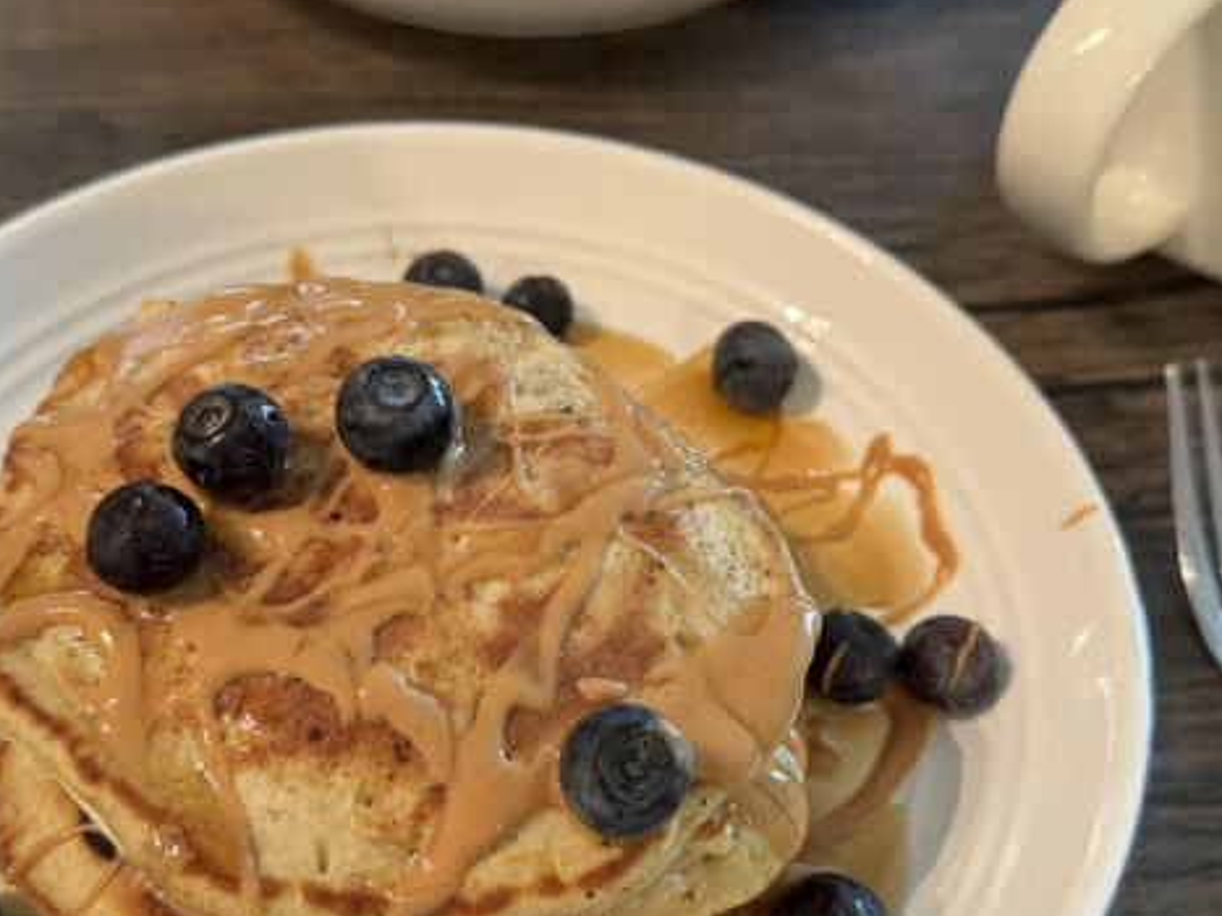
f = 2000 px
breadth of the blueberry located at (x=624, y=770) (centimetres): 1.8
the blueberry located at (x=624, y=770) depth value (centimetres): 26.9
estimated depth of the pancake located at (x=388, y=642) (centimetres): 28.7
